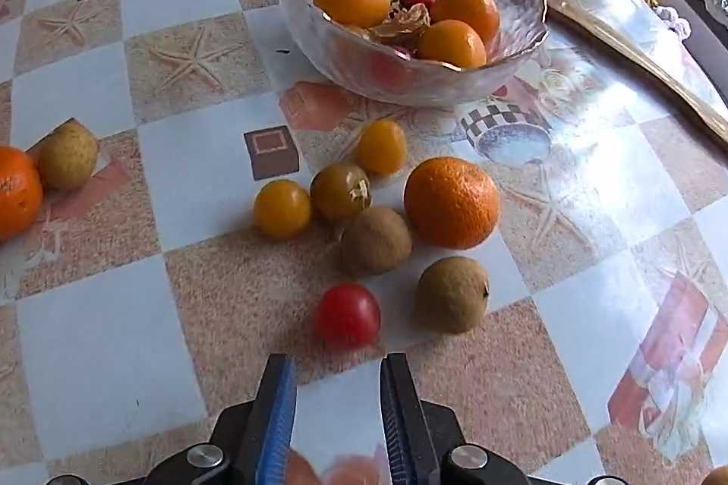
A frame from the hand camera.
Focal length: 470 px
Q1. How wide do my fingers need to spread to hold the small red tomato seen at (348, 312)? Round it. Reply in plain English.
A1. I'd put it at 2 cm.

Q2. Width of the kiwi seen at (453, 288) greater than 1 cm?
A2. yep

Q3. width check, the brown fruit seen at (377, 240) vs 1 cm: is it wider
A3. yep

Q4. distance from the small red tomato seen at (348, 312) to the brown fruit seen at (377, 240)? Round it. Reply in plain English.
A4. About 3 cm apart.

